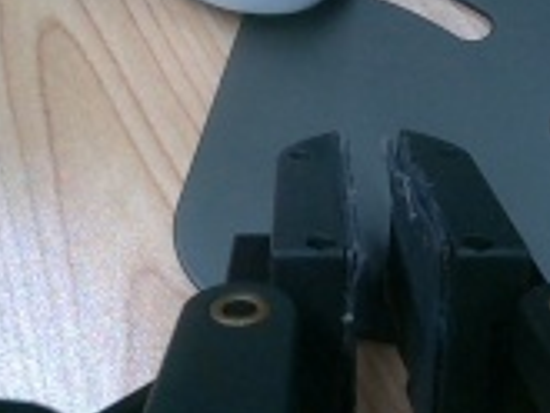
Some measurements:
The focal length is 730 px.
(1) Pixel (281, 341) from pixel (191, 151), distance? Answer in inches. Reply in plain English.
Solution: A string stretched from pixel (281, 341) to pixel (191, 151) would measure 2.6 inches.
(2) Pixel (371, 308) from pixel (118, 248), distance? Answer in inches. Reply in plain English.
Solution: A string stretched from pixel (371, 308) to pixel (118, 248) would measure 1.8 inches.
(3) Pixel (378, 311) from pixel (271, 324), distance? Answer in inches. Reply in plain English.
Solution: A string stretched from pixel (378, 311) to pixel (271, 324) would measure 1.2 inches.
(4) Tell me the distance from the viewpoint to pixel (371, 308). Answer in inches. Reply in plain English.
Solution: The camera is separated from pixel (371, 308) by 3.8 inches.
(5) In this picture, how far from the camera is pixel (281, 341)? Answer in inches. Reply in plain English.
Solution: The distance from the camera to pixel (281, 341) comes out to 2.6 inches.
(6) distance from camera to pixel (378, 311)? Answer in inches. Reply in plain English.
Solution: From the lens, pixel (378, 311) is about 3.8 inches away.
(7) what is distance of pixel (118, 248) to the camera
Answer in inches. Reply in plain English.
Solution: Pixel (118, 248) lies at roughly 4.7 inches from the camera.
